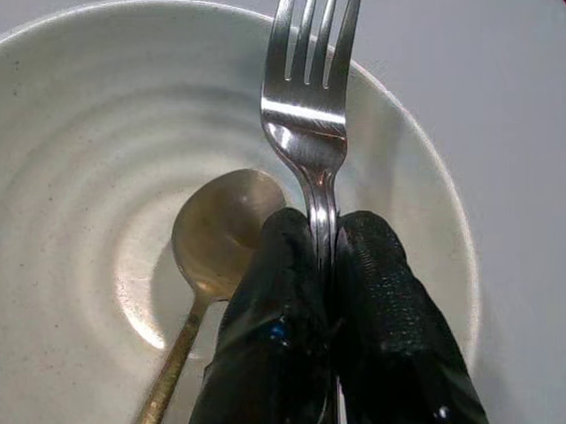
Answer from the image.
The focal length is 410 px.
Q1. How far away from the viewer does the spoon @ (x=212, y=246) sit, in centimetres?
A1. roughly 14.0 cm

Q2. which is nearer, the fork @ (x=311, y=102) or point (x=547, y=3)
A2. the fork @ (x=311, y=102)

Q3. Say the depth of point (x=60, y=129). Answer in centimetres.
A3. roughly 13.7 cm

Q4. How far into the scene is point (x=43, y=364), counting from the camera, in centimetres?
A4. roughly 12.6 cm

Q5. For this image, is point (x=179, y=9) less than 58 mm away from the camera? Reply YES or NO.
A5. NO

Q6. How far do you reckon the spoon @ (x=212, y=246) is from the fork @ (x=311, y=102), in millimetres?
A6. roughly 59 mm

